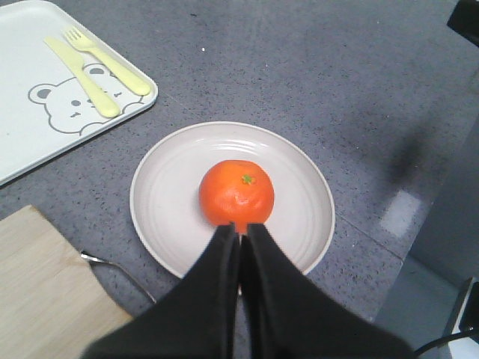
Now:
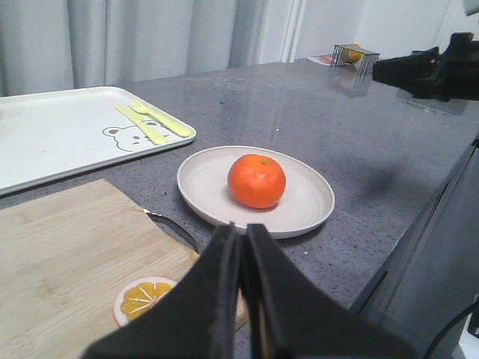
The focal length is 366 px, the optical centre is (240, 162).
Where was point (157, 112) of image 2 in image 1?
[103, 49]
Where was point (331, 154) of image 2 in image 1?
[333, 107]
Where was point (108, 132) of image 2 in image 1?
[36, 94]
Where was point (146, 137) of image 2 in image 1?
[89, 102]
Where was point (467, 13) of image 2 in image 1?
out of view
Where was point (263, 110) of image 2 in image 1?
[249, 26]
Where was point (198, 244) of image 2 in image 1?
hidden
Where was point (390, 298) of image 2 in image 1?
hidden
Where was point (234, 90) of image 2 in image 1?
out of view
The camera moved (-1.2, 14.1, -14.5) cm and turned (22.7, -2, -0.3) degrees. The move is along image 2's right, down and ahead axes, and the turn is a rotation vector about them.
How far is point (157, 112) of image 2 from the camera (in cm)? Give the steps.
In image 1: (103, 49)
Lens distortion: small
Corrected for the turn = (103, 49) rotated by (-22.7, 2, 0.3) degrees = (123, 197)
Shift in y = 197 − 112 = 85 px
Pixels from centre = 197 − 162 = 35 px
Depth = (focal length × move down − pixels from centre × move ahead) / shift = (366 × 14.1 − 35 × (-14.5)) / 85 = (5160.6 − (-507.5)) / 85 = 5668.1 / 85 = 66.7 cm
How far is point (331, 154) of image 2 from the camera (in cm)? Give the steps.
In image 1: (333, 107)
Lens distortion: small
Corrected for the turn = (333, 107) rotated by (-22.7, 2, 0.3) degrees = (349, 255)
Shift in y = 255 − 154 = 101 px
Pixels from centre = 255 − 162 = 93 px
Depth = (focal length × move down − pixels from centre × move ahead) / shift = (366 × 14.1 − 93 × (-14.5)) / 101 = (5160.6 − (-1348.5)) / 101 = 6509.1 / 101 = 64.4 cm
